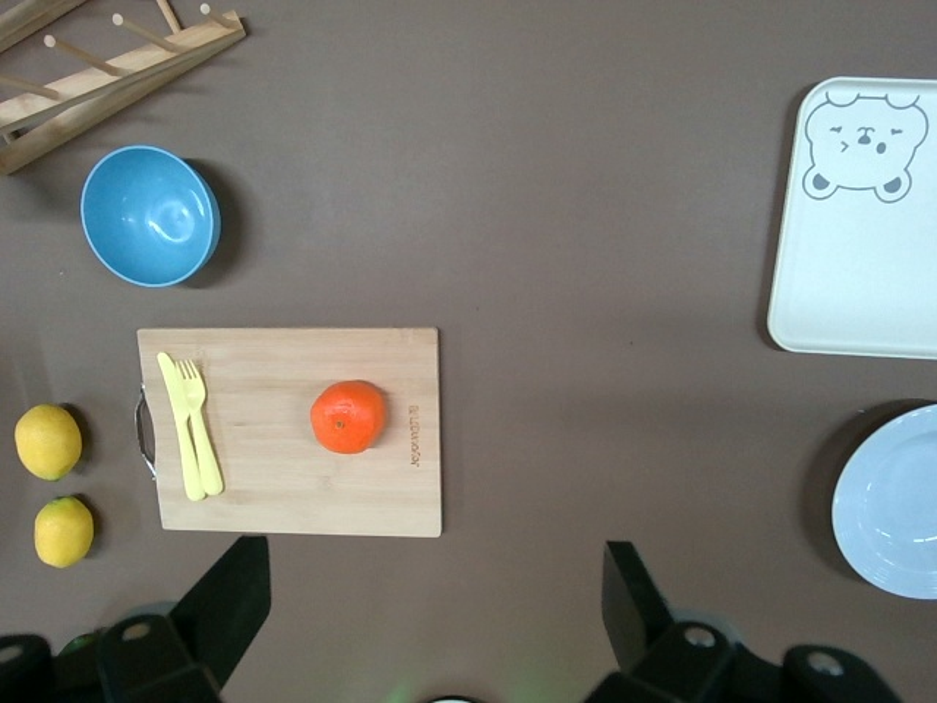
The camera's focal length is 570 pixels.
<question>Where does the orange sit laterally compared with the fingertips, in cm? Just the number. Count right as positive.</question>
<answer>-11.3</answer>
<question>How much distance separates the camera from the orange, in cm? Just the number.</question>
<answer>56.2</answer>
